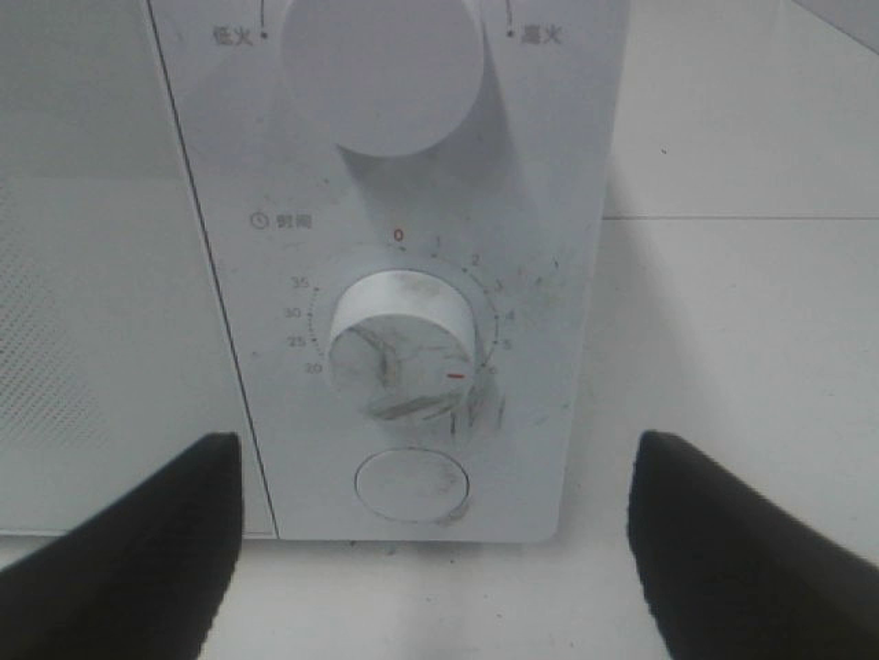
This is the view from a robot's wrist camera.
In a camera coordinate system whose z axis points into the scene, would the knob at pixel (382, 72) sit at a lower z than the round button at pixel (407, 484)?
yes
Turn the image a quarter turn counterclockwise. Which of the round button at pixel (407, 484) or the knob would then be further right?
the round button
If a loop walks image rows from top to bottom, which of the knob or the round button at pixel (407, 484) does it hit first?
the knob
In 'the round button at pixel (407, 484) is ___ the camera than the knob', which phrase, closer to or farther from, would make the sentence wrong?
closer to
